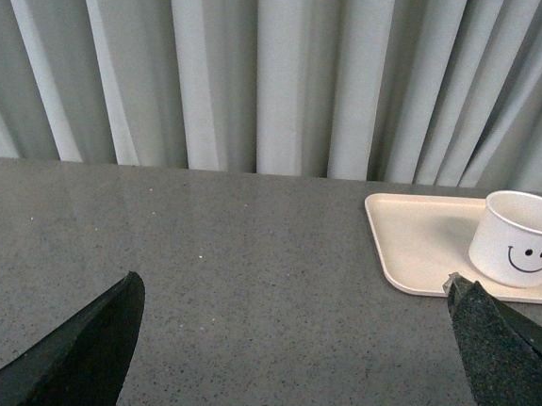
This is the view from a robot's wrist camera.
**Question:** quick check: the spot at [413, 363] or the spot at [349, 238] closer to cam?
**Answer:** the spot at [413, 363]

**Question:** What is the direct line distance between the spot at [419, 248] and the spot at [540, 219]?
**Answer:** around 13.8 cm

**Question:** Which is the far one, the spot at [419, 248] or the spot at [91, 37]?
**Answer:** the spot at [91, 37]

**Question:** i need the depth for the spot at [417, 320]
**Answer:** around 39.6 cm

**Question:** Depth of the spot at [532, 242] from the viewer?
**Answer:** around 39.9 cm

**Question:** From where this photo was taken, how far away is the spot at [540, 219]?
**Answer:** around 45.2 cm

**Question:** Taking depth into account, what's the distance between the spot at [91, 37] and the spot at [413, 363]?
**Answer:** around 63.5 cm

